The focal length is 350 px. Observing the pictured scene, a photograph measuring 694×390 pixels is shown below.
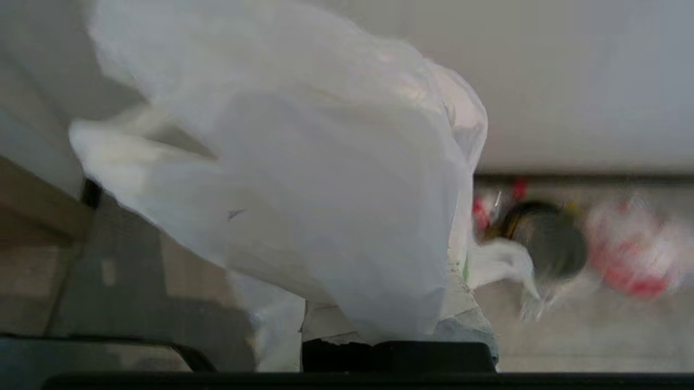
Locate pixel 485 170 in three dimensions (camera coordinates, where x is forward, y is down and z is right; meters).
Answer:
(0.775, -0.057, 0.301)

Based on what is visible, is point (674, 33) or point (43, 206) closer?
point (674, 33)

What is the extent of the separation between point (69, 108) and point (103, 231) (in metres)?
0.30

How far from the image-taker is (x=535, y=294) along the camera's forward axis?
2.280 ft

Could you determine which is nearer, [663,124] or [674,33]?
[674,33]

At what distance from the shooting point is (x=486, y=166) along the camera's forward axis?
760 mm

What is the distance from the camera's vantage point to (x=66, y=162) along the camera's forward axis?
0.71 meters

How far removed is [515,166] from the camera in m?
0.76

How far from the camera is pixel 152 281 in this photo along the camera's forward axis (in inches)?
28.03

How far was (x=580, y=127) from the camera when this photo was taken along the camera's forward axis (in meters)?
0.64

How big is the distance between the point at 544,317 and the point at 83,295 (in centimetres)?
92.0

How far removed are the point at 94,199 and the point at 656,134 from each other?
3.832 feet

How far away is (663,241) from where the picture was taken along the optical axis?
0.70m

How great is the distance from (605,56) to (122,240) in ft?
3.08

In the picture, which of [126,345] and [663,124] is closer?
[126,345]

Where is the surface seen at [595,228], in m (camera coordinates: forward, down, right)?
(0.697, 0.065, 0.494)

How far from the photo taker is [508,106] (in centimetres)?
58.0
